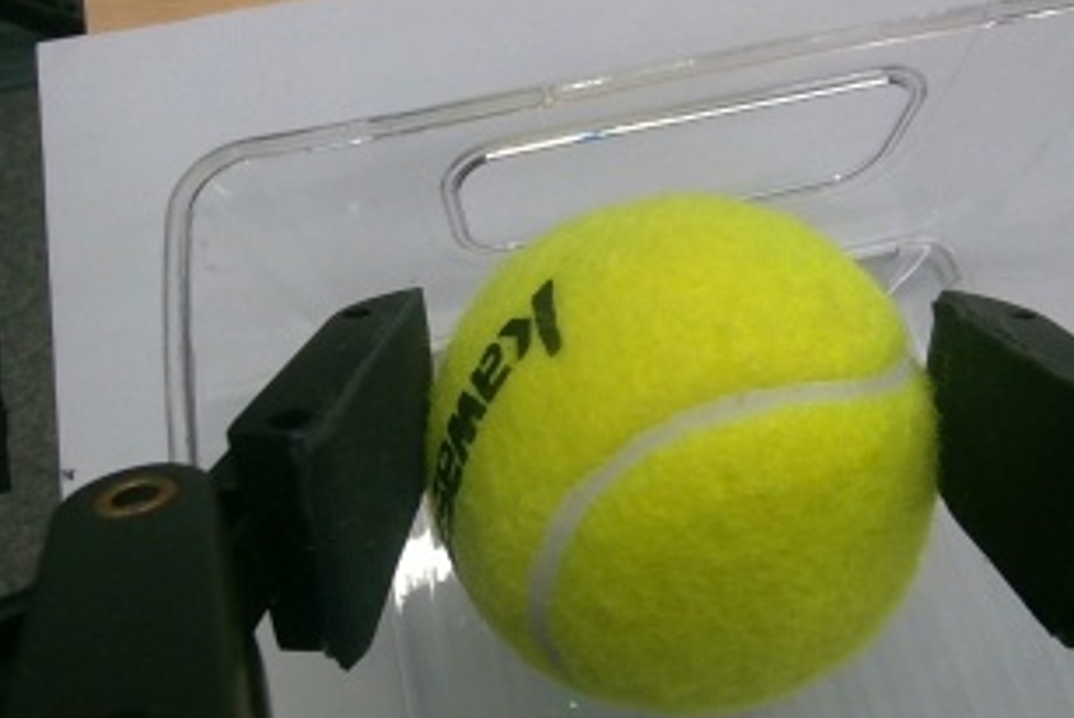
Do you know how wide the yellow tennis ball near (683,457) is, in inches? 2.1 inches
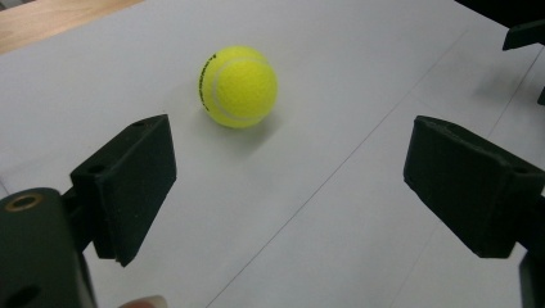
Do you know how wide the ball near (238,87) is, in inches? 2.4 inches
